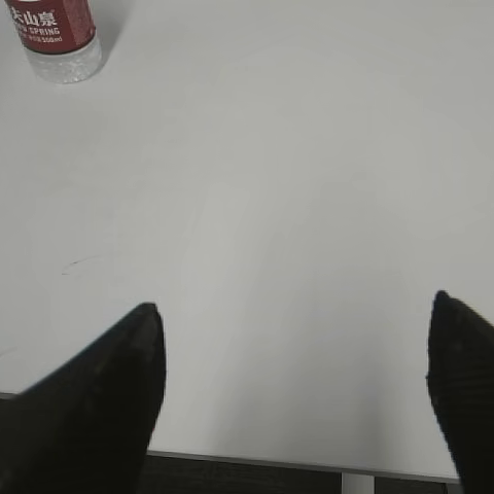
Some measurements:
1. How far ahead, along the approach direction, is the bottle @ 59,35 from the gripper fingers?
369mm
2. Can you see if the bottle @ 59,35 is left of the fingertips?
yes
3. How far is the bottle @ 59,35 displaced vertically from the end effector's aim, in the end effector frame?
43mm up
